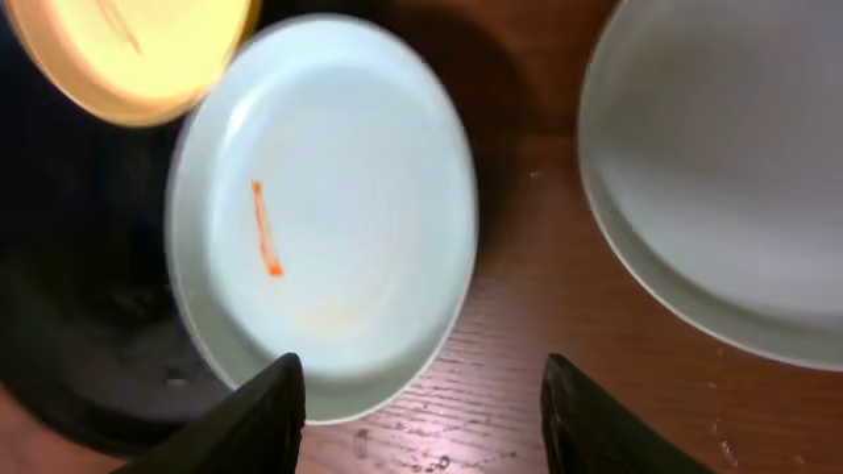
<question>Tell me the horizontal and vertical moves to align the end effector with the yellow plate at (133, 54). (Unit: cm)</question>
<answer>Left 16 centimetres; up 6 centimetres.</answer>
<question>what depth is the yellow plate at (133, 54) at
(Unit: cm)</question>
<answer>24 centimetres.</answer>
